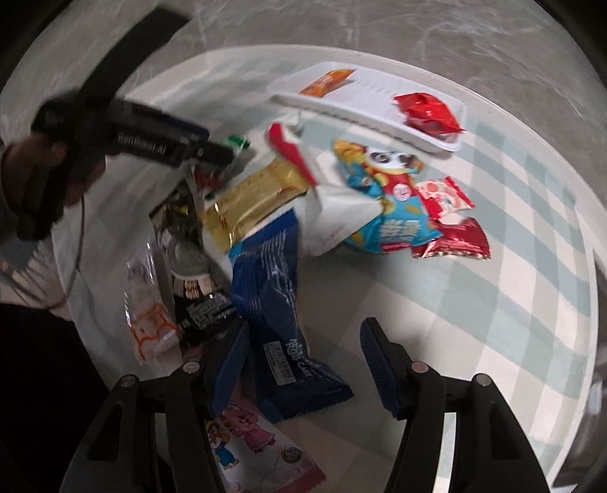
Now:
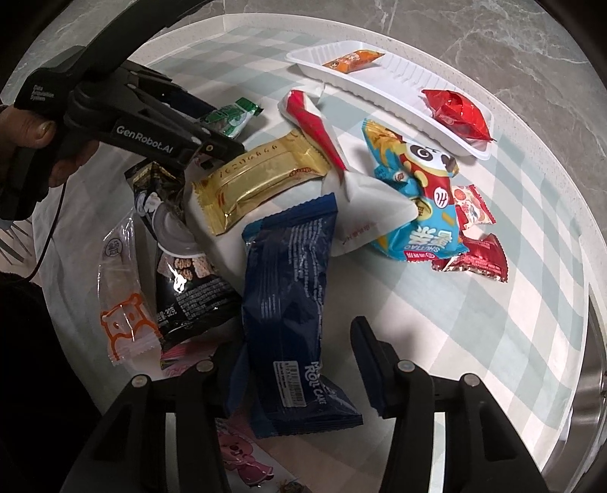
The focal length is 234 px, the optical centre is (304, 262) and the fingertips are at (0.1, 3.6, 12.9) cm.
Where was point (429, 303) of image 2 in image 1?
[412, 287]
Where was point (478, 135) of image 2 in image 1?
[448, 129]
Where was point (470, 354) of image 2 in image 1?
[463, 330]
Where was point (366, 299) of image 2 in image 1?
[351, 289]
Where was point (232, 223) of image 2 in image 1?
[236, 240]
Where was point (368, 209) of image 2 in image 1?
[338, 213]
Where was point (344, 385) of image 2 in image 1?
[338, 367]
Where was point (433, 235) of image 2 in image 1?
[401, 226]
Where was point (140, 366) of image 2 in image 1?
[164, 363]
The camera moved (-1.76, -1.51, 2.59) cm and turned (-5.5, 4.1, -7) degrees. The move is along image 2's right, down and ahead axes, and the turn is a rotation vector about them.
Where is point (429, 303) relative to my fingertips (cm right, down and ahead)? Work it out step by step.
Match in image 1: (412, 287)
Lens distortion: too large to triangulate
Depth ≈ 13.7 cm
Right of the camera ≈ 8.3 cm
Down from the camera ≈ 2.7 cm
Offset = (right, down, depth) − fingertips = (8.3, 2.7, 13.7) − (0.1, 3.6, 12.9) = (8.2, -0.9, 0.8) cm
Between the fingers? no
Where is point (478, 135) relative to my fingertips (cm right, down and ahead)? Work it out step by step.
Match in image 1: (448, 129)
Lens distortion: too large to triangulate
Depth ≈ 17.5 cm
Right of the camera ≈ 19.1 cm
Down from the camera ≈ -14.0 cm
Offset = (right, down, depth) − fingertips = (19.1, -14.0, 17.5) − (0.1, 3.6, 12.9) = (19.0, -17.6, 4.6) cm
Between the fingers? no
